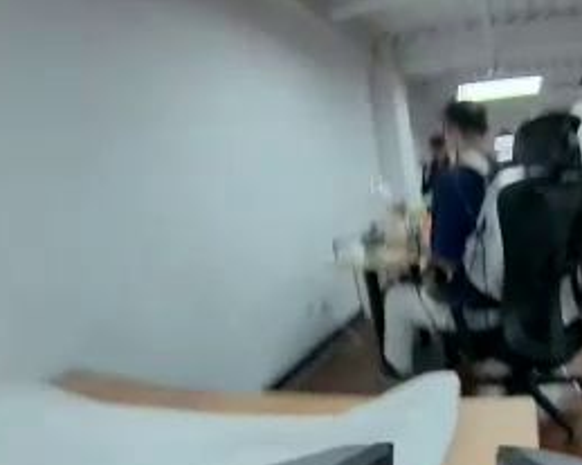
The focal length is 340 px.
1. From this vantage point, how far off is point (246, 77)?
That's 2.181 meters.
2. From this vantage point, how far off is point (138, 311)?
That's 1.585 meters.
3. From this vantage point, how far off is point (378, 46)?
That's 3.677 meters.
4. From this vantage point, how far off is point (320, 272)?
That's 2.726 meters.
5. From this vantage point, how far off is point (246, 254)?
That's 2.134 meters.
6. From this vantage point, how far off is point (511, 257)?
That's 0.916 meters.
